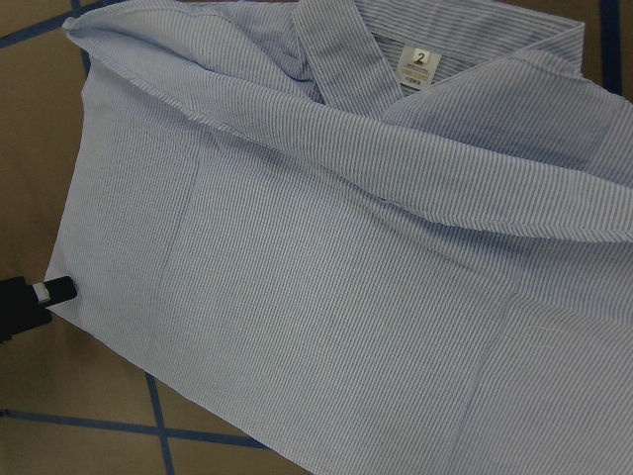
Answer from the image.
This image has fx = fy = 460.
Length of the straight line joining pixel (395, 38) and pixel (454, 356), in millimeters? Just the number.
209
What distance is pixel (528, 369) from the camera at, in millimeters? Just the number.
288
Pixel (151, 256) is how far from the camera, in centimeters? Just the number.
39.6
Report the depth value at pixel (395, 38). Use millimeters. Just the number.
283
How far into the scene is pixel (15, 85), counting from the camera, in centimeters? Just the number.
42.6
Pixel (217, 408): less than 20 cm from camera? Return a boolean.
False
